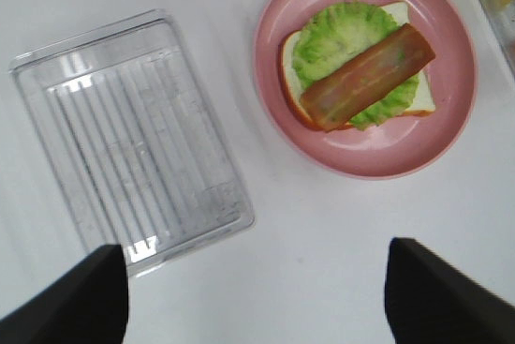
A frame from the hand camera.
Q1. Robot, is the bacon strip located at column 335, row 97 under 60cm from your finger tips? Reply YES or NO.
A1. YES

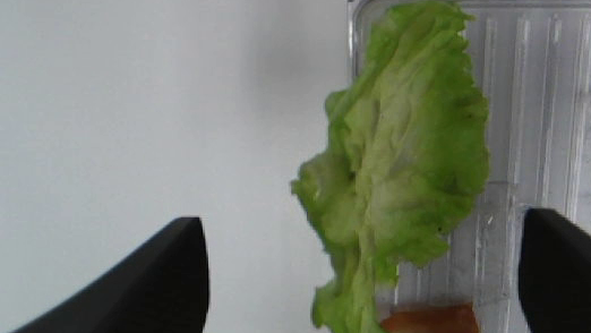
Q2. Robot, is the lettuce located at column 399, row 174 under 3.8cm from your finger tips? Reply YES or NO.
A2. NO

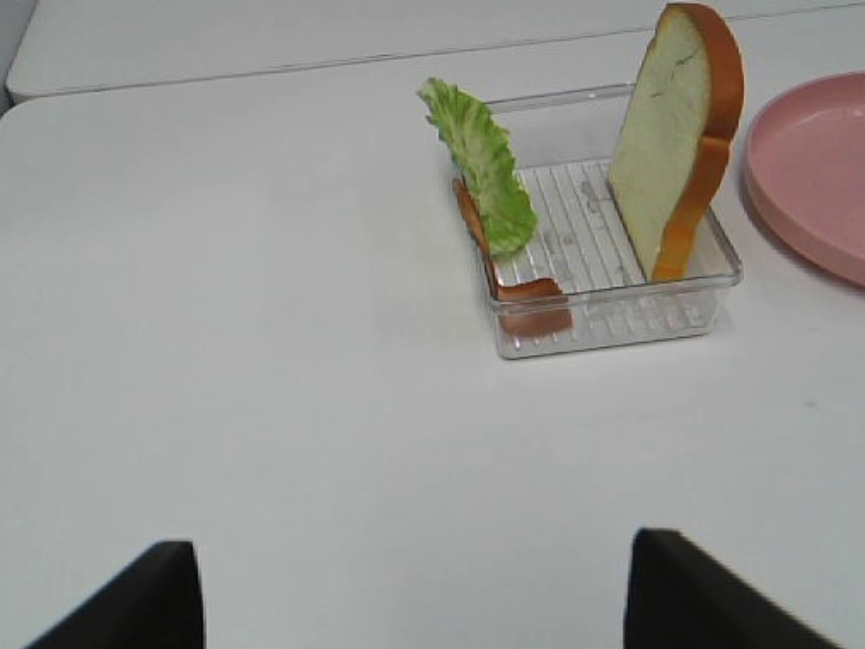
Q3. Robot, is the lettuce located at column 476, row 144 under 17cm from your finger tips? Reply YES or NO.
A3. NO

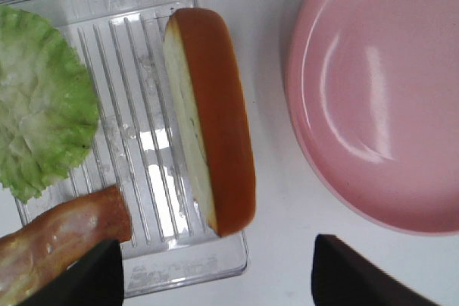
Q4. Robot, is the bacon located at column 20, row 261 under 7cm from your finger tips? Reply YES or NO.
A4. NO

